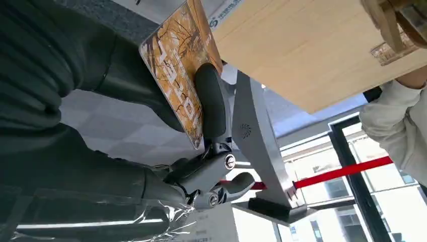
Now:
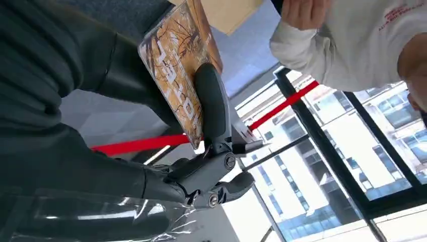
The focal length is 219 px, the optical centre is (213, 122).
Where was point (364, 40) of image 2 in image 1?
out of view
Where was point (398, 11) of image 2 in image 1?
out of view
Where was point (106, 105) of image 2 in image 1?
[158, 121]
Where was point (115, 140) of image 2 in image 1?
[155, 151]
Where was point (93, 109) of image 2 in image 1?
[147, 122]
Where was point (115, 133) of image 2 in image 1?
[157, 146]
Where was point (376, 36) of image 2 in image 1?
out of view
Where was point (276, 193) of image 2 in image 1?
out of view
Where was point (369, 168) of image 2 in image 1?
out of view
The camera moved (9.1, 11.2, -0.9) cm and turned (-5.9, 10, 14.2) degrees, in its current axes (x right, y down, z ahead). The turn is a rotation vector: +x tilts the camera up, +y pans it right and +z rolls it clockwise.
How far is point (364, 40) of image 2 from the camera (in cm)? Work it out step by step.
Match in image 1: out of view, so can't triangulate
Depth by eye ≈ 78.1 cm
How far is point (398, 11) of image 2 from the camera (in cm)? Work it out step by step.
Match in image 1: out of view, so can't triangulate
Depth by eye ≈ 71.7 cm
